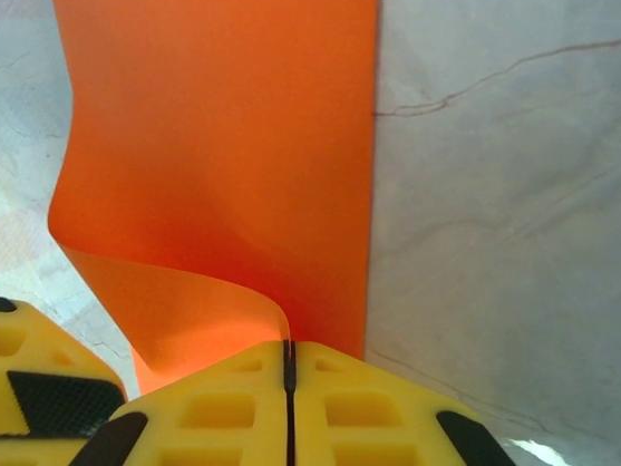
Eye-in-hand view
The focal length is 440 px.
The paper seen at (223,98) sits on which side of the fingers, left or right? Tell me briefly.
Looks like left.
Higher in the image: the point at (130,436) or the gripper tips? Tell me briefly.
The gripper tips are higher in the image.
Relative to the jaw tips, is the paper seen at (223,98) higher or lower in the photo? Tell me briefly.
In the photo, the paper seen at (223,98) appears higher than the jaw tips.
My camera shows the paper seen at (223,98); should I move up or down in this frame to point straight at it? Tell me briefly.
Up, in its own frame.
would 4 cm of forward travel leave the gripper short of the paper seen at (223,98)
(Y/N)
N
